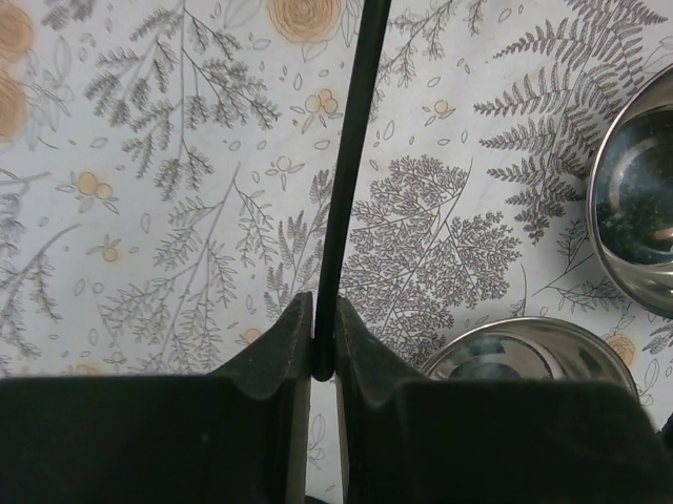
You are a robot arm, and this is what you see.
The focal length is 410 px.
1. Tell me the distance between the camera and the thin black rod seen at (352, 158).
about 0.138 metres
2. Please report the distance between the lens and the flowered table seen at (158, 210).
about 0.239 metres
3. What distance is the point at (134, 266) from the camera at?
about 0.245 metres
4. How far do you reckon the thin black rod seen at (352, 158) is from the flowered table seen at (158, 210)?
about 0.148 metres
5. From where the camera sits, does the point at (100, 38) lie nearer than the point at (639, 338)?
yes
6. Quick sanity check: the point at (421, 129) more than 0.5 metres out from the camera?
no
